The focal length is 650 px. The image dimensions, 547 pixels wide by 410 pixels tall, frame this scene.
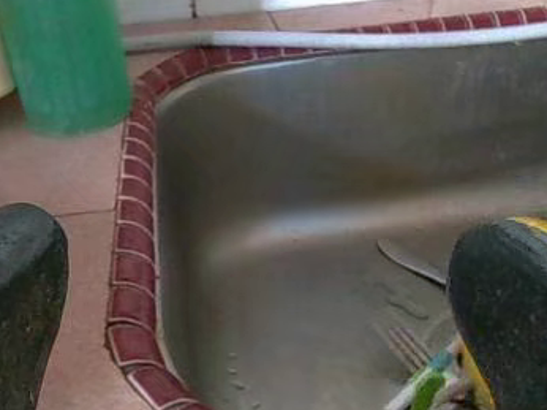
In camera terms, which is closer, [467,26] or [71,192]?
[71,192]

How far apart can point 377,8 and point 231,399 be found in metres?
0.314

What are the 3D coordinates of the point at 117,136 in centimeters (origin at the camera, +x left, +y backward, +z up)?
(8.4, -33.3, 3.6)

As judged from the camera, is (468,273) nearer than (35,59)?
Yes

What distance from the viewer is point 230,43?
0.434 metres

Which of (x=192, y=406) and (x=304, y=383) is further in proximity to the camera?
(x=304, y=383)

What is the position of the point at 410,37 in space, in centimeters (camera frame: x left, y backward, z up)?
(-9.2, -44.2, 11.4)

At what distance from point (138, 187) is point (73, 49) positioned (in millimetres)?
80

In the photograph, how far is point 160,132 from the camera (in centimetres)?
37.3

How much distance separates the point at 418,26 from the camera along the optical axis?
0.461 metres

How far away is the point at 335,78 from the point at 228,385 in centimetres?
22.1

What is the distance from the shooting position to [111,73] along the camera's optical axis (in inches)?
13.02

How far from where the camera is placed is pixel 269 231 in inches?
19.04

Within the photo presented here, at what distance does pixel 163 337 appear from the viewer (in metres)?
0.224

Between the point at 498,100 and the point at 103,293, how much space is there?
1.185 feet

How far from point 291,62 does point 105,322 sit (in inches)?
10.83

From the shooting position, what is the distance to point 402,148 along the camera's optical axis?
490 millimetres

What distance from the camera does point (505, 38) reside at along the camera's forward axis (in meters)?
0.448

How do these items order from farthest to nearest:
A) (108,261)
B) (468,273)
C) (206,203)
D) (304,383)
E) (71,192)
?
(206,203) → (304,383) → (71,192) → (108,261) → (468,273)

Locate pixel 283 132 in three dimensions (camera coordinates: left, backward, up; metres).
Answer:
(-0.006, -0.461, 0.052)

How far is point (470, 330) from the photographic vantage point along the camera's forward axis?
10.0 centimetres

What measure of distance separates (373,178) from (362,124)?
4.8 centimetres

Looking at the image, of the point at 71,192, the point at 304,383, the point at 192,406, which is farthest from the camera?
the point at 304,383
